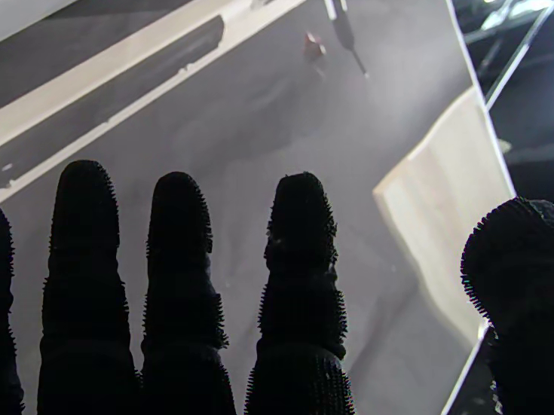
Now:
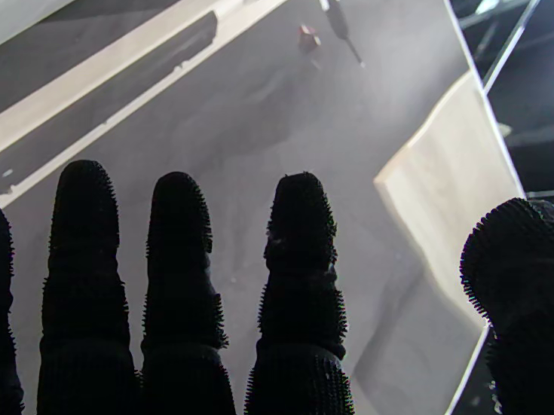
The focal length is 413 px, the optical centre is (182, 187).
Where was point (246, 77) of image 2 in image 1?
[251, 82]
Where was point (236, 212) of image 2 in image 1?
[234, 216]
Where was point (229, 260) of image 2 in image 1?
[225, 265]
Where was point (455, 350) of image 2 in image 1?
[446, 365]
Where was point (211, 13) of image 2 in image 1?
[218, 17]
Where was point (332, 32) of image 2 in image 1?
[338, 41]
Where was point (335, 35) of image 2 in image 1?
[340, 45]
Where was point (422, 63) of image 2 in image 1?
[426, 77]
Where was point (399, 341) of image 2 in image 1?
[390, 353]
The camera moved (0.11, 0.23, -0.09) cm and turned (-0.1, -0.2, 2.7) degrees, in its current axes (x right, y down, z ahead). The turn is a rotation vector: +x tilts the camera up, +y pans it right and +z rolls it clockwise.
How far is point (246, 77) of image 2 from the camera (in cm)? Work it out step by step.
Same point in image 1: (251, 82)
Lens distortion: small
Corrected for the turn = (251, 82) rotated by (0.1, 0.2, -2.7) degrees = (247, 78)
Disparity in x = 247 - 246 = 1 px, too small to triangulate
Depth ~ 73.5 cm
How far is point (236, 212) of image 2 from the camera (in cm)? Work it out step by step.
Same point in image 1: (234, 216)
Lens distortion: small
Corrected for the turn = (234, 216) rotated by (0.1, 0.2, -2.7) degrees = (237, 213)
Disparity in x = 237 - 236 = 1 px, too small to triangulate
Depth ~ 71.8 cm
